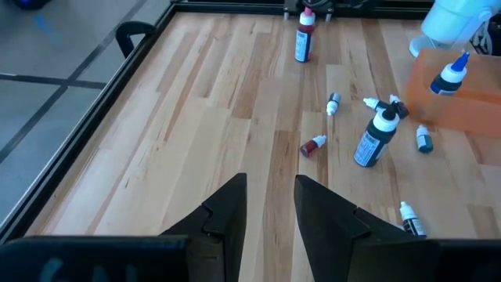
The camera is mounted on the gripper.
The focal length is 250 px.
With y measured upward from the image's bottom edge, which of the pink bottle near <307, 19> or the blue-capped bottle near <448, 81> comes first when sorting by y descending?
the pink bottle
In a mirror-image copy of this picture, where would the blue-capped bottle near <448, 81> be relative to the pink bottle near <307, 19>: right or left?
left
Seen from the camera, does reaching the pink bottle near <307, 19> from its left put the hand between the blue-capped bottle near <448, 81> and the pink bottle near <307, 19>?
no
